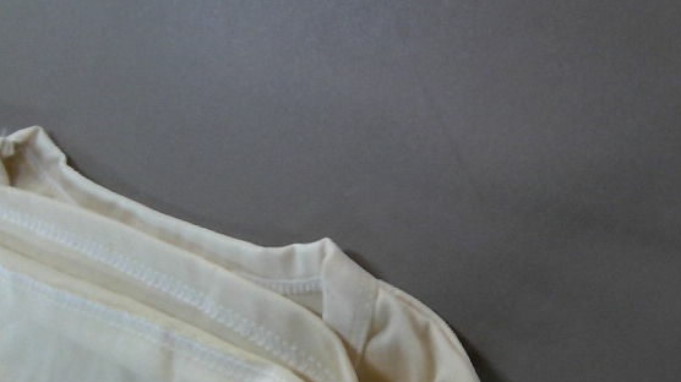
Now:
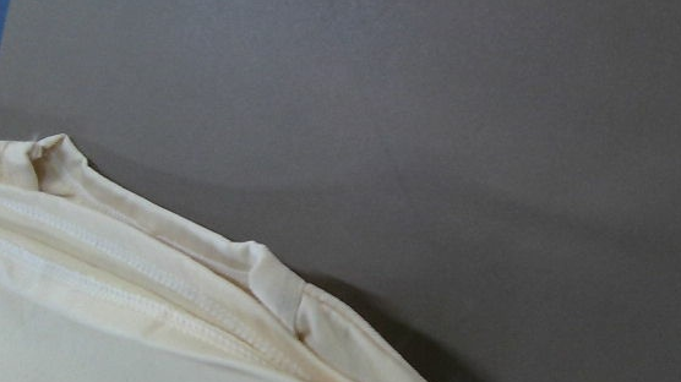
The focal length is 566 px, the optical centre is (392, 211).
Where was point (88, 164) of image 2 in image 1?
[67, 162]
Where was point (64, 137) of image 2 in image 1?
[38, 130]
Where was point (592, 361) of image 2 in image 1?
out of view
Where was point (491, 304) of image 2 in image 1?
[572, 303]
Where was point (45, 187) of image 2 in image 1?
[20, 187]
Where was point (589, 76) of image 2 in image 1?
out of view
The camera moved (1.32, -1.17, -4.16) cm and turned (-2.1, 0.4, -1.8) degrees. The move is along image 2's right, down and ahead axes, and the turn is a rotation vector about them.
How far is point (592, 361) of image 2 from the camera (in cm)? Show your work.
Match in image 1: out of view, so can't triangulate
Depth by eye ≈ 18.9 cm
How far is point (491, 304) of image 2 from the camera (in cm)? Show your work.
Match in image 1: (572, 303)
Lens distortion: small
With the camera's turn undone = (572, 303) rotated by (2.1, -0.4, 1.8) degrees = (564, 287)
Disparity in x = 564 - 491 = 73 px
Pixels from centre = 564 - 392 = 172 px
Depth = (focal length · move right - pixels from centre · move ahead) / disparity = (566 · 1.32 - 172 · (-4.16)) / 73 = (747.12 - (-715.52)) / 73 = 1462.64 / 73 = 20.0 cm
